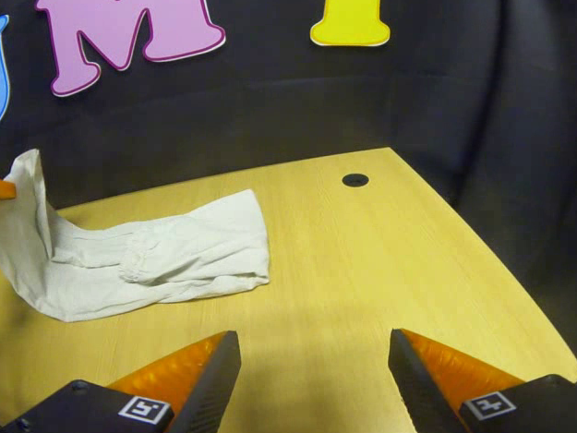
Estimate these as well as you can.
Does pixel (263, 229) lie farther from the camera than the table at pixel (365, 278)? Return JSON.
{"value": true}
What's the range from the camera to pixel (398, 326) (inches)? Return JSON.
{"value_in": 12.7}
Estimate the true distance between the table at pixel (365, 278) and pixel (389, 133). (in inches) Return JSON.
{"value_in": 18.2}
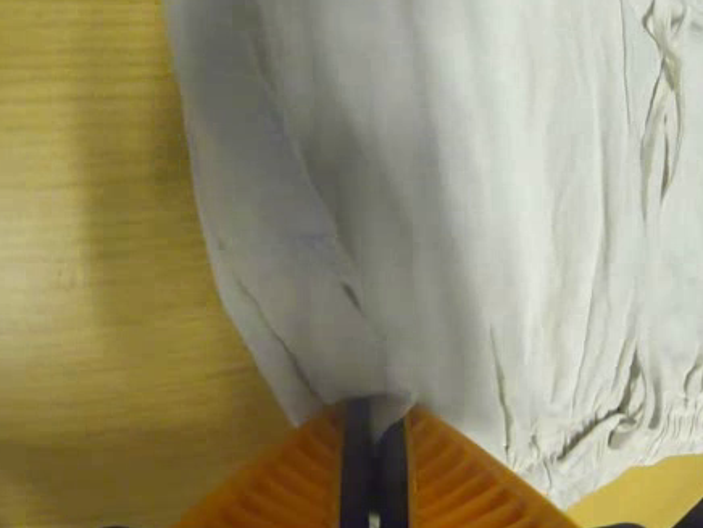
Does pixel (502, 498) lie farther from the camera than pixel (528, 419)? Return JSON.
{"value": false}
What's the range from the camera to pixel (228, 441) (inches)? Return JSON.
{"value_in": 5.2}
Estimate the true distance between pixel (150, 436) and pixel (587, 362). (in inches) Return JSON.
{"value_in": 6.8}
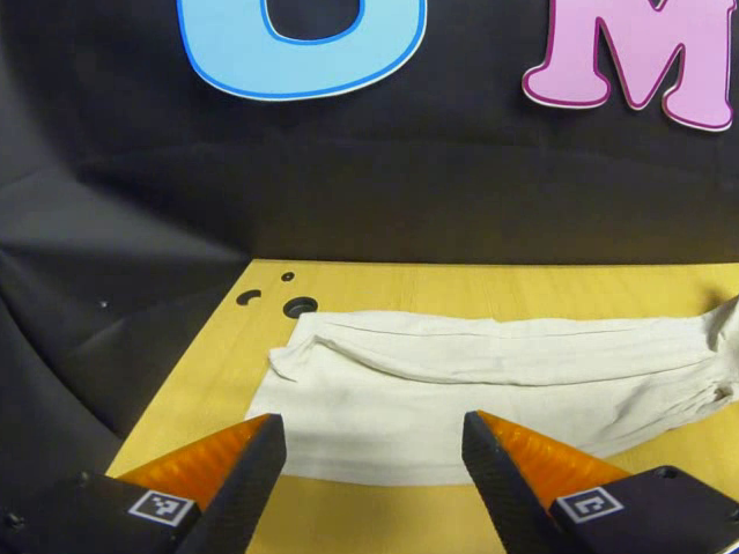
Does pixel (411, 374) lie farther from the camera than pixel (353, 305)? Return JSON.
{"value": false}
What's the range from the camera to pixel (130, 205) (inches)? Return JSON.
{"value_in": 20.9}
Estimate the true distance between pixel (610, 259) and pixel (411, 374). (in inches) Return JSON.
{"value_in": 17.2}
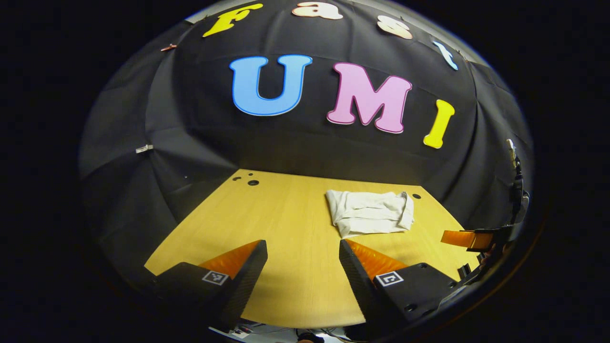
Does the wooden table at pixel (295, 228) lie farther from the camera than the white trousers at pixel (370, 212)? Return JSON.
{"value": false}
What's the range from the camera to pixel (220, 99) (inches)? Return JSON.
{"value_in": 20.0}
Estimate the true distance between the wooden table at pixel (295, 228) and the white trousers at pixel (370, 212). (in inches) Return JSON.
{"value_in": 11.2}
